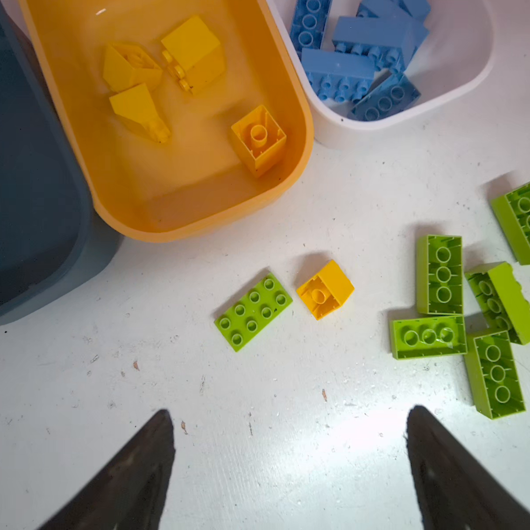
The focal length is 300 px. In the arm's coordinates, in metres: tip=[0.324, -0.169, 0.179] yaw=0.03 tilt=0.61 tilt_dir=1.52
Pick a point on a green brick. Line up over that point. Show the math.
Green brick: at (262, 304)
Where the gripper would land: (273, 352)
Gap right in the image ≈ -0.009 m
Gap up in the image ≈ 0.038 m
Image right, in the arm's axes = (cos(yaw), sin(yaw)) = (cos(0.03), sin(0.03)) = (1.000, 0.030)
Image up, in the arm's axes = (-sin(yaw), cos(yaw)) = (-0.030, 1.000)
Move = gap right × image right + gap up × image up = -0.009 × (1.000, 0.030) + 0.038 × (-0.030, 1.000) = (-0.010, 0.038) m
New position = tip + move = (0.324, -0.169) + (-0.010, 0.038) = (0.314, -0.131) m
Distance to move = √((-0.010)² + 0.038²) = 0.039 m
Lined up to begin with (within 0.02 m)? 0.039 ≥ 0.02, so no
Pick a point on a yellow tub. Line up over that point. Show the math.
Yellow tub: at (174, 190)
Where the gripper would land: (273, 352)
Gap right in the image ≈ -0.089 m
Gap up in the image ≈ 0.135 m
Image right, in the arm's axes = (cos(yaw), sin(yaw)) = (cos(0.03), sin(0.03)) = (1.000, 0.030)
Image up, in the arm's axes = (-sin(yaw), cos(yaw)) = (-0.030, 1.000)
Move = gap right × image right + gap up × image up = -0.089 × (1.000, 0.030) + 0.135 × (-0.030, 1.000) = (-0.093, 0.132) m
New position = tip + move = (0.324, -0.169) + (-0.093, 0.132) = (0.231, -0.037) m
Distance to move = √((-0.093)² + 0.132²) = 0.161 m
Lined up to begin with (within 0.02 m)? 0.161 ≥ 0.02, so no
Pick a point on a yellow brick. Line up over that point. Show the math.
Yellow brick: at (194, 54)
Where the gripper would land: (273, 352)
Gap right in the image ≈ -0.066 m
Gap up in the image ≈ 0.232 m
Image right, in the arm's axes = (cos(yaw), sin(yaw)) = (cos(0.03), sin(0.03)) = (1.000, 0.030)
Image up, in the arm's axes = (-sin(yaw), cos(yaw)) = (-0.030, 1.000)
Move = gap right × image right + gap up × image up = -0.066 × (1.000, 0.030) + 0.232 × (-0.030, 1.000) = (-0.073, 0.230) m
New position = tip + move = (0.324, -0.169) + (-0.073, 0.230) = (0.251, 0.061) m
Distance to move = √((-0.073)² + 0.230²) = 0.241 m
Lined up to begin with (within 0.02 m)? 0.241 ≥ 0.02, so no
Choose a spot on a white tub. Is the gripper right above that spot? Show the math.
White tub: at (450, 65)
Where the gripper would land: (273, 352)
Gap right in the image ≈ 0.160 m
Gap up in the image ≈ 0.236 m
Image right, in the arm's axes = (cos(yaw), sin(yaw)) = (cos(0.03), sin(0.03)) = (1.000, 0.030)
Image up, in the arm's axes = (-sin(yaw), cos(yaw)) = (-0.030, 1.000)
Move = gap right × image right + gap up × image up = 0.160 × (1.000, 0.030) + 0.236 × (-0.030, 1.000) = (0.153, 0.241) m
New position = tip + move = (0.324, -0.169) + (0.153, 0.241) = (0.477, 0.072) m
Distance to move = √(0.153² + 0.241²) = 0.285 m
Lined up (within 0.02 m)? 0.285 ≥ 0.02, so no
